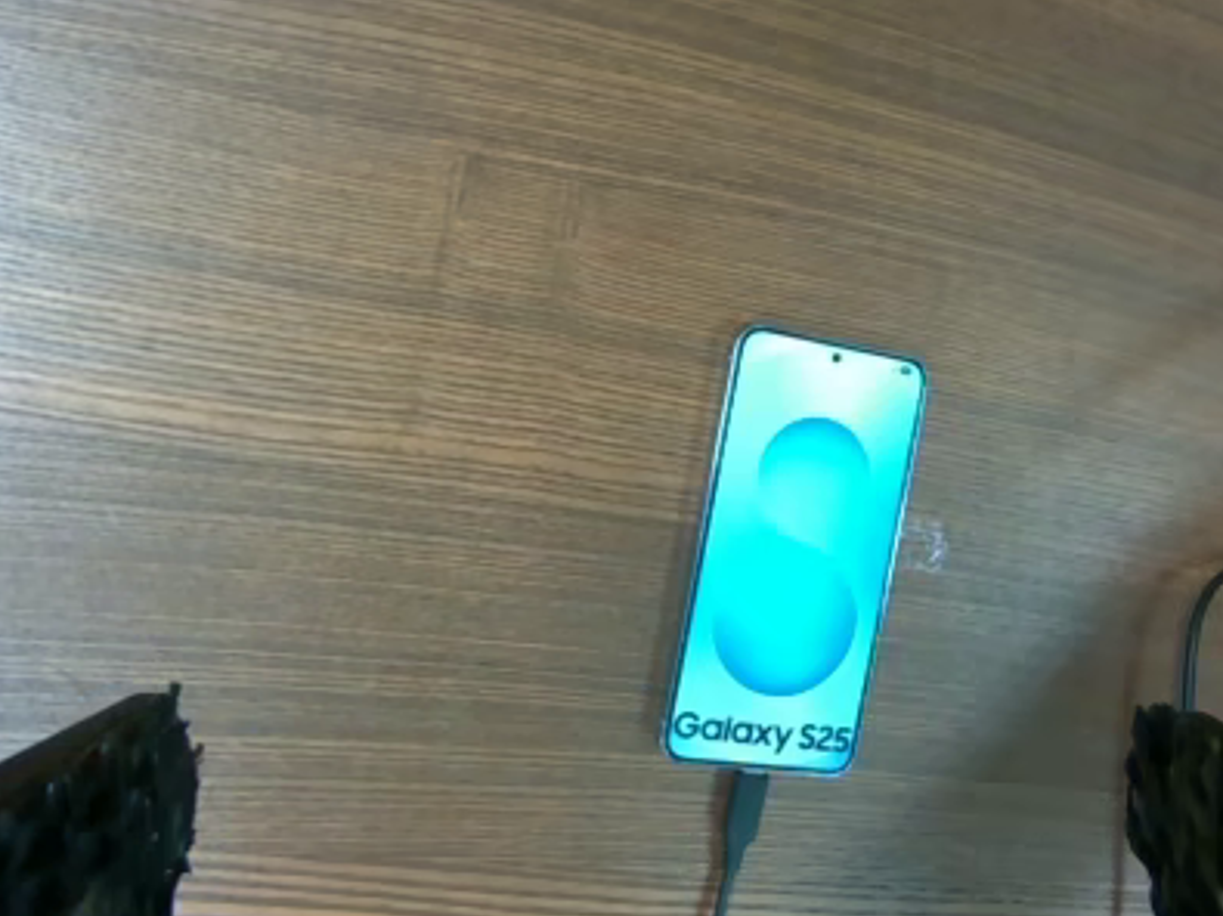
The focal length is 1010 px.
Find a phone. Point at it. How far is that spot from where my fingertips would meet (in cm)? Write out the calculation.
Where the fingertips would meet: at (669, 757), depth ≈ 9.5 cm
Phone: at (825, 400), depth ≈ 34.0 cm
Forward = object depth − fingertip depth = 34.0 − 9.5 = 24.5 cm
Right of the fingertips ≈ 5.0 cm
Down from the fingertips ≈ -3.4 cm
Total distance = √(forward² + right² + down²) = √(24.5² + 5.0² + (-3.4)²) = 25.2 cm
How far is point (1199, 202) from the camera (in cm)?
39.1
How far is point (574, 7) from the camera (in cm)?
31.9
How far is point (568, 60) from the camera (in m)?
0.319
